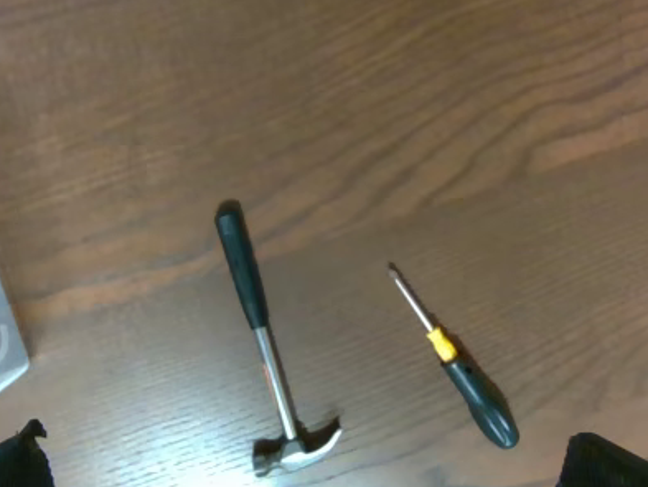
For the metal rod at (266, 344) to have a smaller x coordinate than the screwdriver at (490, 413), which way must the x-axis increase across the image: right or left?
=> right
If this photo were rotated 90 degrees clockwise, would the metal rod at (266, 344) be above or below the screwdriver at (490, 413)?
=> above
